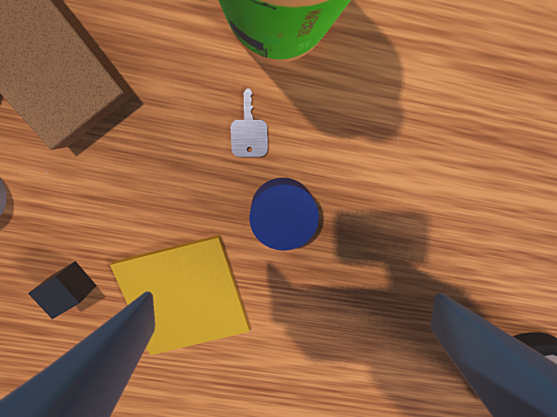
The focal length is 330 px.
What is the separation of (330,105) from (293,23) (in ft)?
0.375

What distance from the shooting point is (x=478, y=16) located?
223mm

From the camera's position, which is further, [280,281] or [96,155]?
[280,281]

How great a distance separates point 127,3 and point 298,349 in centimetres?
29.1

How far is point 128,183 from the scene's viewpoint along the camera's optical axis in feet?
0.808

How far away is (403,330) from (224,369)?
0.529ft

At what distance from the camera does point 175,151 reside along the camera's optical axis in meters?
0.241

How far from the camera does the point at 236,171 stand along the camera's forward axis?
0.247 meters

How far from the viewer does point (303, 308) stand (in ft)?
0.923

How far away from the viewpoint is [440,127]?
242 mm

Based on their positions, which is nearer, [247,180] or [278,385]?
[247,180]

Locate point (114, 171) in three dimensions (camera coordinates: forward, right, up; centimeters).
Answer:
(24.3, -12.0, 2.7)

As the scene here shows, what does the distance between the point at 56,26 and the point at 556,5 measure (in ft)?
1.050

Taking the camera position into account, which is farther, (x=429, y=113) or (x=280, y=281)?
(x=280, y=281)

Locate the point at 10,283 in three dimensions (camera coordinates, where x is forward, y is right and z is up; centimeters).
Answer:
(26.6, -21.4, -6.0)

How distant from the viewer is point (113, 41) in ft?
0.720

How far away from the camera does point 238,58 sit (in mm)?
225
